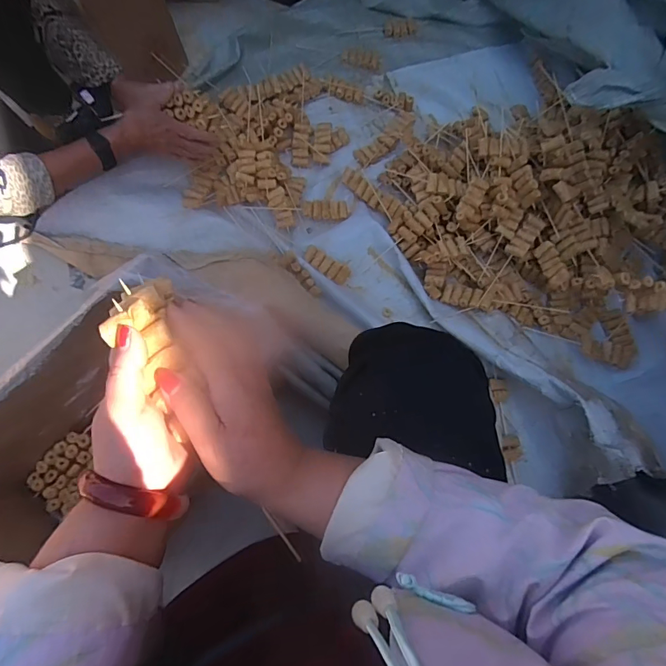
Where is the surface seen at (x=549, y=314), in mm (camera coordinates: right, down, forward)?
(432, -36, 873)

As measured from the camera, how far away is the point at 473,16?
1093 millimetres

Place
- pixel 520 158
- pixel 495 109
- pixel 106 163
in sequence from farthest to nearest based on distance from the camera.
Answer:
pixel 495 109 → pixel 520 158 → pixel 106 163

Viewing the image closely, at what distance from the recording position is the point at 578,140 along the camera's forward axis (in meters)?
0.833

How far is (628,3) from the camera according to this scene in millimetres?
849

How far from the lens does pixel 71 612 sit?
0.783 feet

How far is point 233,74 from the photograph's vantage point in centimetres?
98.3

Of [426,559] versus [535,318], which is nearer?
[426,559]

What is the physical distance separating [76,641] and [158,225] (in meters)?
0.758

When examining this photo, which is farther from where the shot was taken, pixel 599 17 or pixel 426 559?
pixel 599 17

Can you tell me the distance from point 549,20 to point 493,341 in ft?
2.260

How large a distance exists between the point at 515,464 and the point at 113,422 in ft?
2.344

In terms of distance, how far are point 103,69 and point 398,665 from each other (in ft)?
3.036

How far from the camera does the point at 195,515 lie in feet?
2.679

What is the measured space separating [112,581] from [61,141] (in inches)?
27.90

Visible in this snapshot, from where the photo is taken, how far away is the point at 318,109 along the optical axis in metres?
1.017

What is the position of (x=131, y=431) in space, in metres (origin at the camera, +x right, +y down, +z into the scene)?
(-0.127, 0.062, 0.277)

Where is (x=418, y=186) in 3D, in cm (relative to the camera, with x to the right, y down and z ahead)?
(17.1, -29.1, 87.1)

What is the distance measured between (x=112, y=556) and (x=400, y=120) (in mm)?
994

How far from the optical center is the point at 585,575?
250mm

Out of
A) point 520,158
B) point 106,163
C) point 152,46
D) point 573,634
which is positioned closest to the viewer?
point 573,634

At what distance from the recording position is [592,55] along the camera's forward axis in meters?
0.846

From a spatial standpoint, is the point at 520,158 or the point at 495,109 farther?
the point at 495,109
